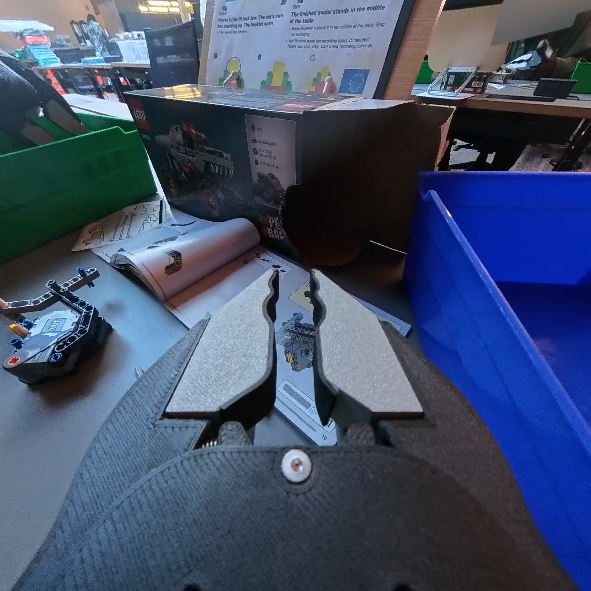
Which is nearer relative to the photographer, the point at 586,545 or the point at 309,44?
the point at 586,545

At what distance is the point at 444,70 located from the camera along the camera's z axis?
4.028 ft

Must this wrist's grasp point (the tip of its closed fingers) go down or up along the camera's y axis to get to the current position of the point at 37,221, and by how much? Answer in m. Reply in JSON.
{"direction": "up", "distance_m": 0.078}

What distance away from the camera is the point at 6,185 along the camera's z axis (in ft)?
0.901

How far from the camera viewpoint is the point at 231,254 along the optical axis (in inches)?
10.72

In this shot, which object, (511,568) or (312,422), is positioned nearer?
(511,568)

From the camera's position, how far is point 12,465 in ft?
0.504

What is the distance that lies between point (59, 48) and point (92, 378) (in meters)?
6.345

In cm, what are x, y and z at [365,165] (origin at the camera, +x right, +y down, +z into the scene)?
(6.0, -11.2, 21.5)

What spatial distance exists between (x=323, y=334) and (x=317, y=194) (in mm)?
185

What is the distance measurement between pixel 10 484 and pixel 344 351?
0.713 feet

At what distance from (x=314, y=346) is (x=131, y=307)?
0.231 metres

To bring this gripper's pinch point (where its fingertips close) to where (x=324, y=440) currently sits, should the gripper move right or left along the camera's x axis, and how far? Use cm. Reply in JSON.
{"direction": "right", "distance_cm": 1.8}

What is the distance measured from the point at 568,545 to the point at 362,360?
85 millimetres

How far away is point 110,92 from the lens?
13.012 ft

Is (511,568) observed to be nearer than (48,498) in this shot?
Yes

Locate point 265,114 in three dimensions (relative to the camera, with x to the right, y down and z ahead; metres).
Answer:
(-0.024, -0.145, 0.199)

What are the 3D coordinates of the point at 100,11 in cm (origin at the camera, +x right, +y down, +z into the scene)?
(-337.9, -492.3, 430.3)

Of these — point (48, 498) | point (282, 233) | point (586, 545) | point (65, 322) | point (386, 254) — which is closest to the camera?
point (586, 545)

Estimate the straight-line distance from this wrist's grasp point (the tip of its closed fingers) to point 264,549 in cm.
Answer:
12.6

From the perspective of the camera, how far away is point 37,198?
0.301m

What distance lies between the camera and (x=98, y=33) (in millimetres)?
3899

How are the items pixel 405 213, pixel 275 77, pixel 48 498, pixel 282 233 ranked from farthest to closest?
pixel 275 77, pixel 282 233, pixel 405 213, pixel 48 498

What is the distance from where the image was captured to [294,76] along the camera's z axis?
1.047 ft

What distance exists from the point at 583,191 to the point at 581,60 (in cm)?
218.3

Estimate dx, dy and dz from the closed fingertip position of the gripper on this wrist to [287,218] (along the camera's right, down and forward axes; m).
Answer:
(-0.007, -0.063, 0.096)

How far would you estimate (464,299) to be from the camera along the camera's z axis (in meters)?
0.131
